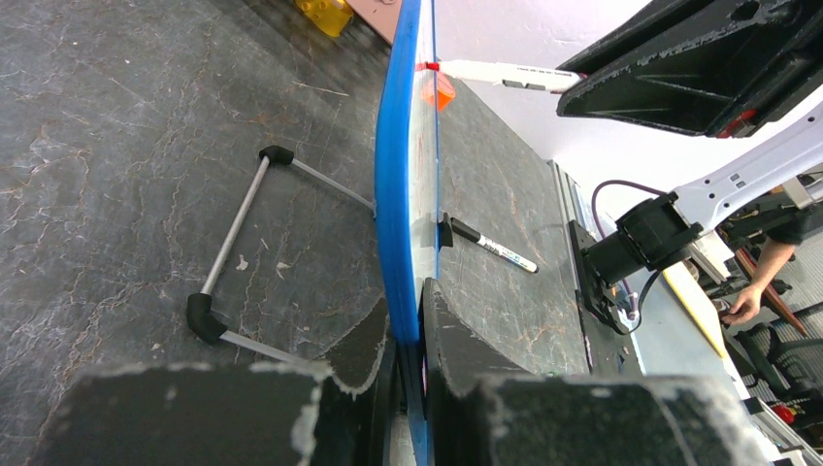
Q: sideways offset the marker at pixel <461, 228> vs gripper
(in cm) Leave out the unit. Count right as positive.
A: 5
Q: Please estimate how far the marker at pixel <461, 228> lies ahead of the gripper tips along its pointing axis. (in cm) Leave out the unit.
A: 19
